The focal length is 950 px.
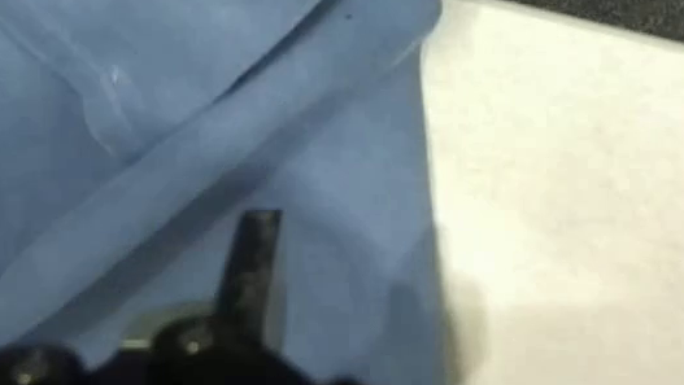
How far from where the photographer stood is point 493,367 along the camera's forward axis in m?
0.338

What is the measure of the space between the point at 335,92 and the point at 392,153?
0.029 metres

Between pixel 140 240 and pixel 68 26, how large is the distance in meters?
0.076

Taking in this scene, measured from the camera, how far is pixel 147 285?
331mm

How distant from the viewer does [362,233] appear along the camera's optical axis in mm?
328

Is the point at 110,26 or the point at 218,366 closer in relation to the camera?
the point at 218,366

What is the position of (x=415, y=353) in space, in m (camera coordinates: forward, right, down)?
(0.338, 0.026, 0.056)

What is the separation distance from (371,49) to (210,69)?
2.09 inches

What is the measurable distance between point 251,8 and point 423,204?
8.8 cm

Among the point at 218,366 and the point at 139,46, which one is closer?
the point at 218,366

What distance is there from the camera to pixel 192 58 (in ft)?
1.024

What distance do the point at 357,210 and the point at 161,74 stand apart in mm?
81

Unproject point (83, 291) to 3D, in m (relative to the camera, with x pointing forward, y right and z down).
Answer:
(0.320, -0.086, 0.032)

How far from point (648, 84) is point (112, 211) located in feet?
0.600

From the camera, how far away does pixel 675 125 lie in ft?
1.022

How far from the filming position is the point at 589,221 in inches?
12.66

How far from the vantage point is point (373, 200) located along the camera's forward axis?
0.325 m

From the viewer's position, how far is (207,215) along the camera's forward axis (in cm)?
32.8

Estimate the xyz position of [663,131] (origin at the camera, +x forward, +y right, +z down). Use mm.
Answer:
(312, 106, -20)

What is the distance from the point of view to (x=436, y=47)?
1.020 ft
